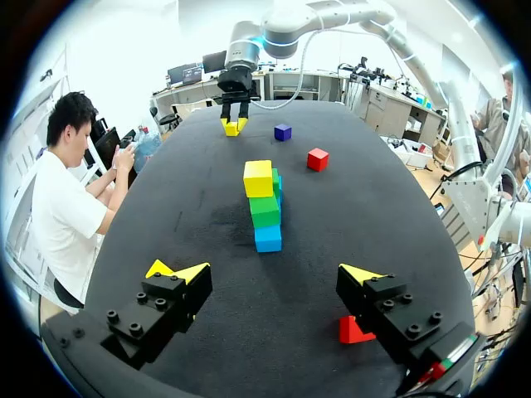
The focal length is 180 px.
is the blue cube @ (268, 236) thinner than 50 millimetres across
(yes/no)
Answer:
yes
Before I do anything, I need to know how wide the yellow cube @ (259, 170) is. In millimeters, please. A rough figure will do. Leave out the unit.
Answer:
31
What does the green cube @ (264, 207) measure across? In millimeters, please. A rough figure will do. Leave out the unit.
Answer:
30
